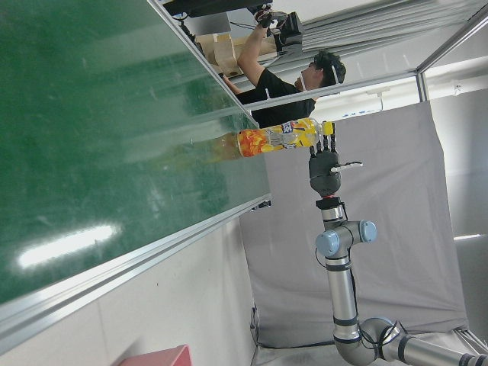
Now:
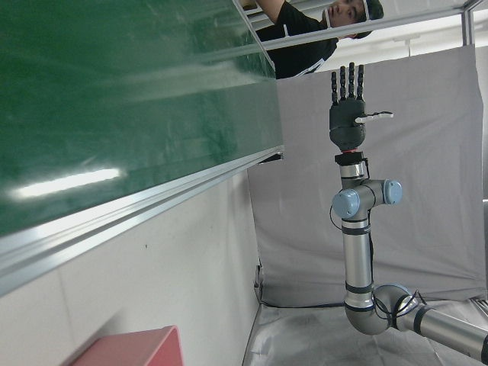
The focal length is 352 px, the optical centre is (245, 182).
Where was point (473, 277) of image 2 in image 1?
[453, 309]
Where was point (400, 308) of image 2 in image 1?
[384, 337]
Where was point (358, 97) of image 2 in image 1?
[332, 150]
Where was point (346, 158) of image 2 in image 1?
[325, 202]
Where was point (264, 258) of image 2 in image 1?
[258, 300]
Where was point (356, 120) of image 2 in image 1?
[332, 170]
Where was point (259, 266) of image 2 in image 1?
[254, 308]
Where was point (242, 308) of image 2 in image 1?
[239, 348]
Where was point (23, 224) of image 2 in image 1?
[135, 246]
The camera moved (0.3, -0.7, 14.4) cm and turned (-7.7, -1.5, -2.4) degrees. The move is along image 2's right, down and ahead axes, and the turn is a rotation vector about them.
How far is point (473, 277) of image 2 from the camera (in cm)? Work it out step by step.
Match in image 1: (453, 309)
Lens distortion: small
Corrected for the turn = (453, 309) rotated by (7.7, 1.5, 2.4) degrees = (453, 268)
Parallax in x = 453 - 473 = -20 px
Pixels from centre = 453 - 245 = 208 px
Depth = (focal length * move right - pixels from centre * move ahead) / parallax = (352 * 0.3 - 208 * 14.4) / (-20) = (105.6 - 2995.2) / (-20) = -2889.6 / (-20) = 144.5 cm
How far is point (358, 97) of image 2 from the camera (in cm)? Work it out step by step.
Match in image 1: (332, 150)
Lens distortion: small
Corrected for the turn = (332, 150) rotated by (7.7, 1.5, 2.4) degrees = (346, 105)
Parallax in x = 346 - 358 = -12 px
Pixels from centre = 346 - 245 = 101 px
Depth = (focal length * move right - pixels from centre * move ahead) / parallax = (352 * 0.3 - 101 * 14.4) / (-12) = (105.6 - 1454.4) / (-12) = -1348.8 / (-12) = 112.4 cm
